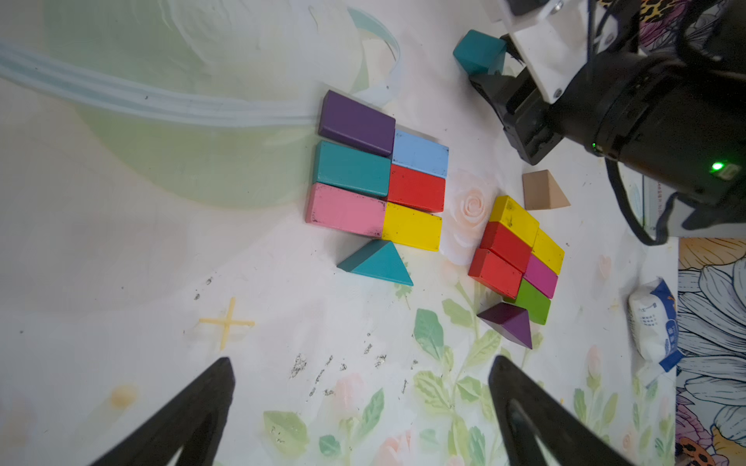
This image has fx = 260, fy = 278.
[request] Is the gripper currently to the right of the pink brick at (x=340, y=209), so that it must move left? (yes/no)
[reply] Yes.
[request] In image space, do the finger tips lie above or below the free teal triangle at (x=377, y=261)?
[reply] Below.
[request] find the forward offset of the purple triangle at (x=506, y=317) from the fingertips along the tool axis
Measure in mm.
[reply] 131 mm.
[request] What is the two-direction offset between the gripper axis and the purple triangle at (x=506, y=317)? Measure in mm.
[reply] Right 141 mm, down 107 mm.
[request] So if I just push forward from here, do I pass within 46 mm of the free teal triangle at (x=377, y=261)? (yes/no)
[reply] Yes.
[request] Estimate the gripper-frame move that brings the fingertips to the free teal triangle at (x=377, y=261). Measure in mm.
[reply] Right 9 mm, down 21 mm, forward 99 mm.
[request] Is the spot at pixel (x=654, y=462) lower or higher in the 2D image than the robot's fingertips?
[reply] Lower.
